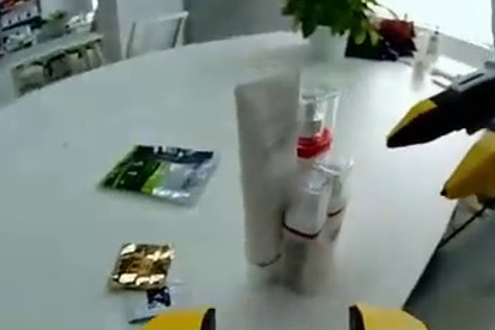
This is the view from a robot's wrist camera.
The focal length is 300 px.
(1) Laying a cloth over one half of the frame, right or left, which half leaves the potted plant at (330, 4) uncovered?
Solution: Left
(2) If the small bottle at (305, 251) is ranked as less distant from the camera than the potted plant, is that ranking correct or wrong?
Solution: Correct
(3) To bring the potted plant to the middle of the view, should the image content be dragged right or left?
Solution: Left
